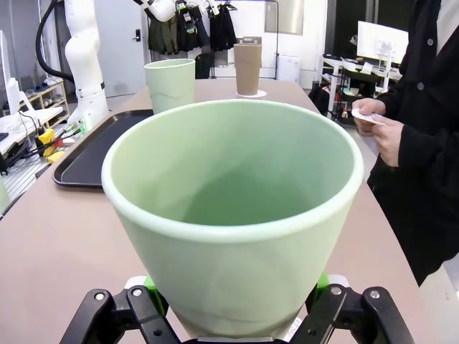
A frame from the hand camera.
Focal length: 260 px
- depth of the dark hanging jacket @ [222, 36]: 343.7 centimetres
